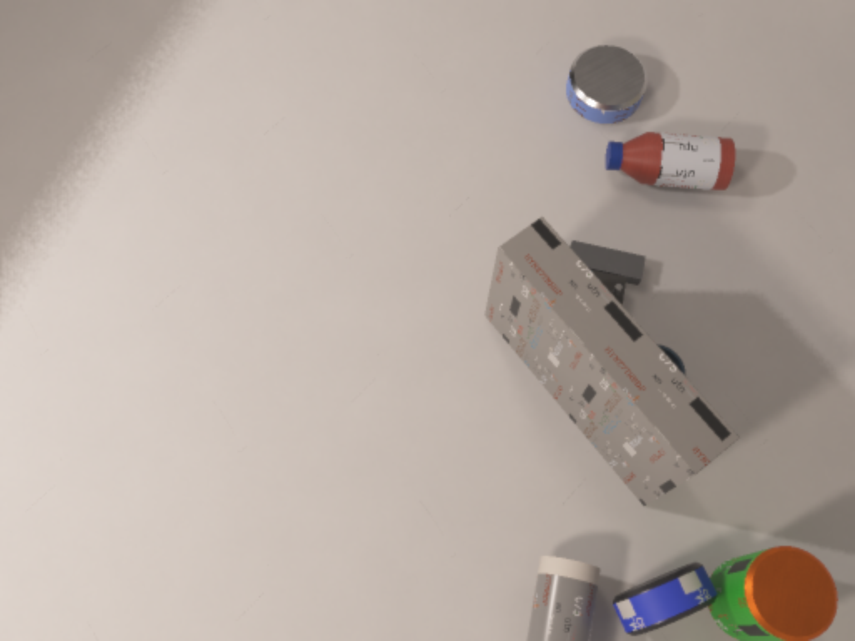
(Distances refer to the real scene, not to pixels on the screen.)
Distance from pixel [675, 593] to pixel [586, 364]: 7.9 in
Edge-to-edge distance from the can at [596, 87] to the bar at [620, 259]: 6.0 in
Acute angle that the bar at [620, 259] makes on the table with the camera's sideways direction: 14 degrees
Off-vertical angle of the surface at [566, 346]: 0 degrees
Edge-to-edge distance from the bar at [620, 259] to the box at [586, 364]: 2.0 in
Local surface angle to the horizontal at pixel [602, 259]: 0 degrees
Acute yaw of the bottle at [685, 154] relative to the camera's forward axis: 87 degrees
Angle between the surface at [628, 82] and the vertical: 90 degrees
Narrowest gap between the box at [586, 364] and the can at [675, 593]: 2.4 in
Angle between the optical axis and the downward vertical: 20 degrees
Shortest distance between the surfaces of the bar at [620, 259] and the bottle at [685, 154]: 3.1 in
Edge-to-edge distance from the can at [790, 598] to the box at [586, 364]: 3.2 in
